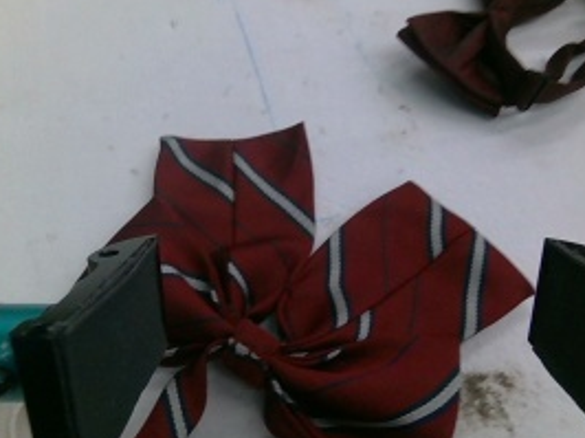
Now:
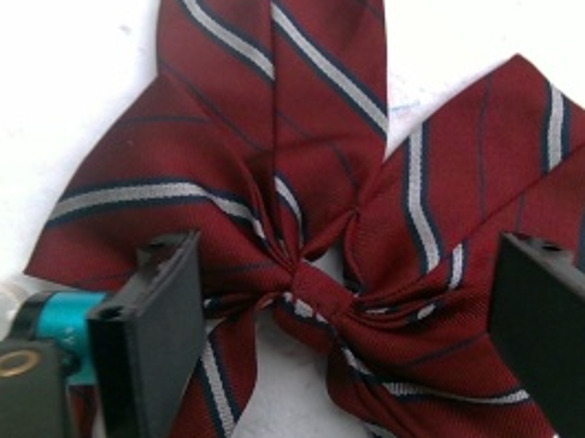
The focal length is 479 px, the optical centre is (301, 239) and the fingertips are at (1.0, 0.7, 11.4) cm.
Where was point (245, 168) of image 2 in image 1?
[207, 256]
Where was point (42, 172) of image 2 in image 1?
[66, 265]
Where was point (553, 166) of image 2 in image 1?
[436, 255]
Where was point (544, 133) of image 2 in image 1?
[428, 232]
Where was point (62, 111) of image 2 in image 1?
[85, 223]
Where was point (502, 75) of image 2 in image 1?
[396, 195]
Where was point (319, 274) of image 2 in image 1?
[255, 327]
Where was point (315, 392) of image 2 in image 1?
[256, 427]
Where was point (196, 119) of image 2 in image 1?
[177, 226]
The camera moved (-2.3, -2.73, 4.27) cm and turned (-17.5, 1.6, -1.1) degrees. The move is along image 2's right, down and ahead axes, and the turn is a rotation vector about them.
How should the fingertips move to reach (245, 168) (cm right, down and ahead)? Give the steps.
In image 1: (207, 256)
Lens distortion: small
Corrected for the turn = (207, 256) rotated by (17.5, -1.6, 1.1) degrees = (190, 104)
Parallax in y = 104 - 168 = -64 px
Pixels from centre = 104 - 239 = -135 px
Depth = (focal length · move down - pixels from centre · move ahead) / parallax = (479 · (-2.73) - (-135) · 4.27) / (-64) = (-1307.67 - (-576.45)) / (-64) = -731.22 / (-64) = 11.4 cm
Right of the camera = (x - centre x) · depth / focal length = (245 - 301) · 11.4 / 479 = -1.3 cm
Down from the camera = (y - centre y) · depth / focal length = (168 - 239) · 11.4 / 479 = -1.7 cm
Offset = (right, down, depth) - fingertips = (-1.3, -1.7, 11.4) - (1.0, 0.7, 11.4) = (-2.3, -2.4, 0.0) cm
Between the fingers? no
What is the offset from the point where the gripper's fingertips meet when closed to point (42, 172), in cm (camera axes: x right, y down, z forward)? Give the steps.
In image 1: (66, 265)
Lens distortion: small
Corrected for the turn = (66, 265) rotated by (17.5, -1.6, 1.1) degrees = (42, 110)
Parallax in y = 110 - 172 = -62 px
Pixels from centre = 110 - 239 = -129 px
Depth = (focal length · move down - pixels from centre · move ahead) / parallax = (479 · (-2.73) - (-129) · 4.27) / (-62) = (-1307.67 - (-550.83)) / (-62) = -756.84 / (-62) = 12.2 cm
Right of the camera = (x - centre x) · depth / focal length = (42 - 301) · 12.2 / 479 = -6.6 cm
Down from the camera = (y - centre y) · depth / focal length = (172 - 239) · 12.2 / 479 = -1.7 cm
Offset = (right, down, depth) - fingertips = (-6.6, -1.7, 12.2) - (1.0, 0.7, 11.4) = (-7.6, -2.4, 0.8) cm
Between the fingers? no
